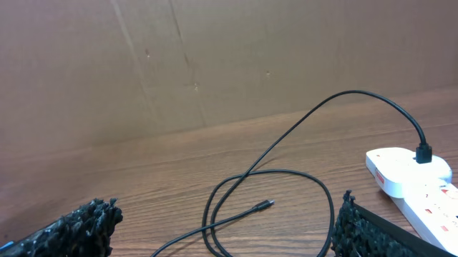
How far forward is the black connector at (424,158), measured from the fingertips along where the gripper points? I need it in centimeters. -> 15.3
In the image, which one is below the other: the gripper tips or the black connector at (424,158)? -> the gripper tips
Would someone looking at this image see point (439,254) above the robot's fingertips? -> no
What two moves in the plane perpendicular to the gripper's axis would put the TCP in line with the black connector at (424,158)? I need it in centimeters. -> right 22.2 / down 6.9
